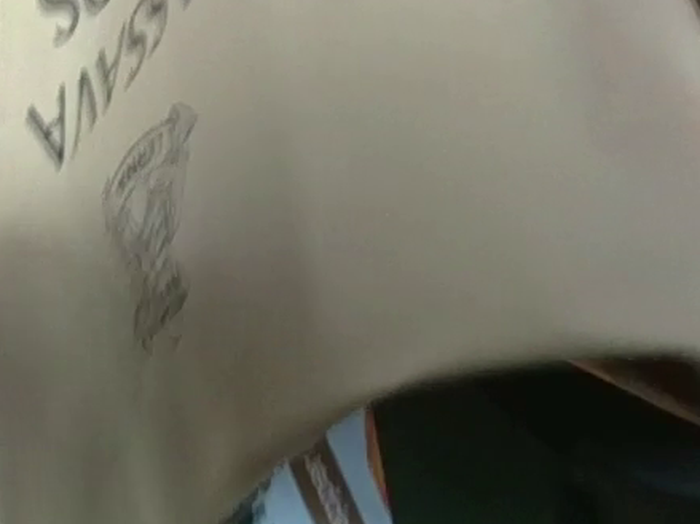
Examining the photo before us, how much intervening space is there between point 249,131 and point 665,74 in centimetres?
4.5

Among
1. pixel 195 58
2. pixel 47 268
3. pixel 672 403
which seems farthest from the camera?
pixel 47 268

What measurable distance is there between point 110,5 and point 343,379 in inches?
2.74

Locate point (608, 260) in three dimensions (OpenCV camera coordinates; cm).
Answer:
(2.3, 0.0, 10.0)

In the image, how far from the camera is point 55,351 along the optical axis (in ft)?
0.480

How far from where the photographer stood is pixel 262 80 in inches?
4.73

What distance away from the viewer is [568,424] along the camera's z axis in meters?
0.093

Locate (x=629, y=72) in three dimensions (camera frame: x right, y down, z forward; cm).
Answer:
(2.7, -1.9, 10.6)

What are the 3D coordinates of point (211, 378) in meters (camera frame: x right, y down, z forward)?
(-0.017, 0.014, 0.123)

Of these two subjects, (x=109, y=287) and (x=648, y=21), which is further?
(x=109, y=287)

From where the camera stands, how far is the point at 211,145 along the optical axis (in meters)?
0.126

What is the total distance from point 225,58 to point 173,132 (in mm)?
13

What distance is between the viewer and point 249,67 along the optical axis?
12.2cm

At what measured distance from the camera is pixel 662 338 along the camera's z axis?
0.098 metres

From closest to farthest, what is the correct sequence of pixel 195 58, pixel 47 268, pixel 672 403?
1. pixel 672 403
2. pixel 195 58
3. pixel 47 268

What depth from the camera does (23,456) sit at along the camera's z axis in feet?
0.481

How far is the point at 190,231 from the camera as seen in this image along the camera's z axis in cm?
12.7

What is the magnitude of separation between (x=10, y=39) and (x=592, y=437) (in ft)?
0.378

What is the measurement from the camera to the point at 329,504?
0.634 feet

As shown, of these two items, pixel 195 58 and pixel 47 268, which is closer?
pixel 195 58
